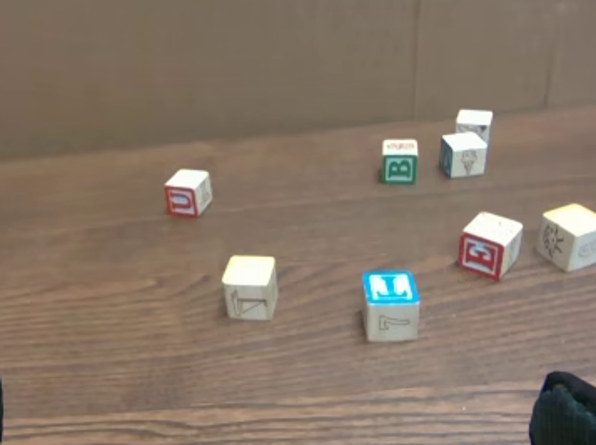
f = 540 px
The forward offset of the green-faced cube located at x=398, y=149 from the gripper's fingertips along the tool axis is 38.1 cm.
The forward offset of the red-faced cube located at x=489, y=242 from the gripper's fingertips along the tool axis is 23.6 cm.
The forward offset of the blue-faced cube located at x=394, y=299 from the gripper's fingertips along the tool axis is 18.7 cm.
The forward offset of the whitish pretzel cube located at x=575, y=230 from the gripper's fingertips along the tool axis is 23.8 cm.
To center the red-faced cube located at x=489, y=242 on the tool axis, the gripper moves 15.9 cm right and 10.1 cm down.
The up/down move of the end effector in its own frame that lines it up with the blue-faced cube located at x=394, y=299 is 11.1 cm down.
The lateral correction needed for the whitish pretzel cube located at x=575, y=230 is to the right.
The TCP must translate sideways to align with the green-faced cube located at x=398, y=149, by 13.4 cm right.
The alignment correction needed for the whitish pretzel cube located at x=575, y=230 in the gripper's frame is 21.4 cm right and 9.4 cm down.
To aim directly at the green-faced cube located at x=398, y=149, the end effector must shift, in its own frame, down.
